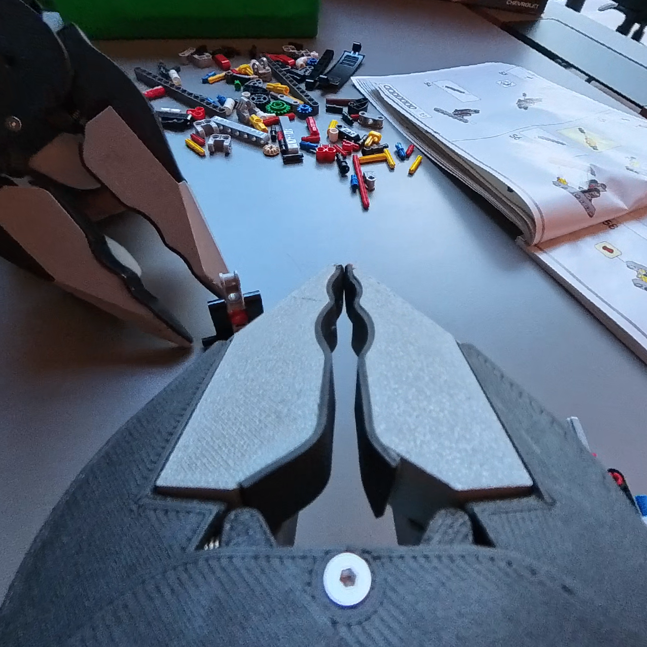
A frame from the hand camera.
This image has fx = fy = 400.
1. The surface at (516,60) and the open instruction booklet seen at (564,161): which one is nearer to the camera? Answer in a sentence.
Between the surface at (516,60) and the open instruction booklet seen at (564,161), the lens is nearest to the open instruction booklet seen at (564,161).
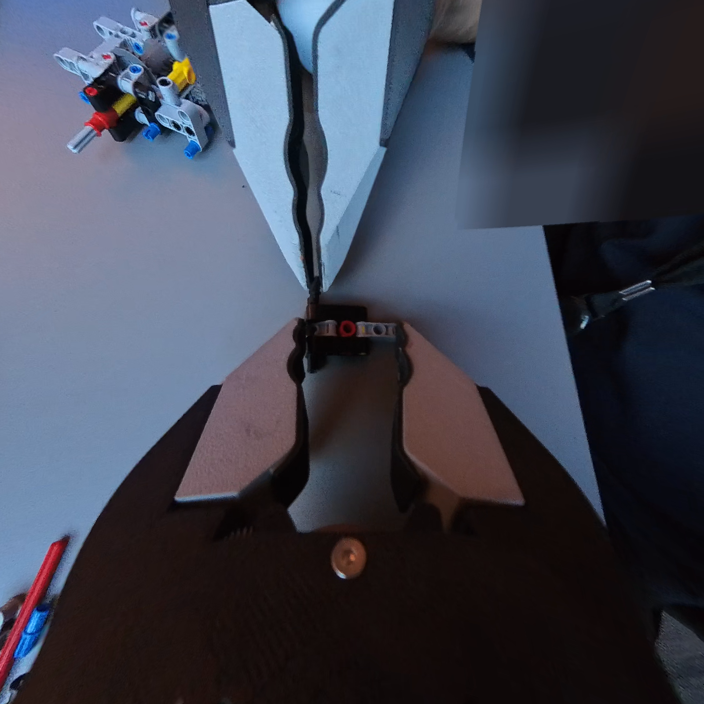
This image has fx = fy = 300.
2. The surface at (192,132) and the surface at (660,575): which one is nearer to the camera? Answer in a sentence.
Between the surface at (192,132) and the surface at (660,575), the lens is nearest to the surface at (192,132).
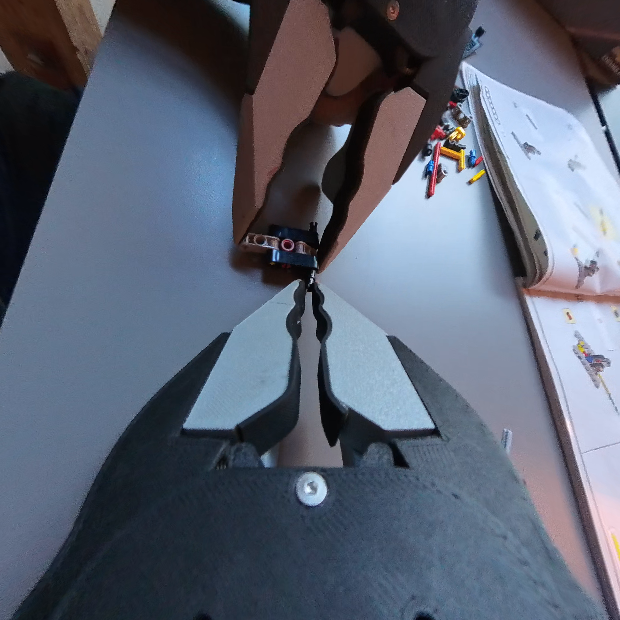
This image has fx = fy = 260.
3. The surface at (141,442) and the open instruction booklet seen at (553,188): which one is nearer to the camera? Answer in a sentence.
Between the surface at (141,442) and the open instruction booklet seen at (553,188), the lens is nearest to the surface at (141,442).
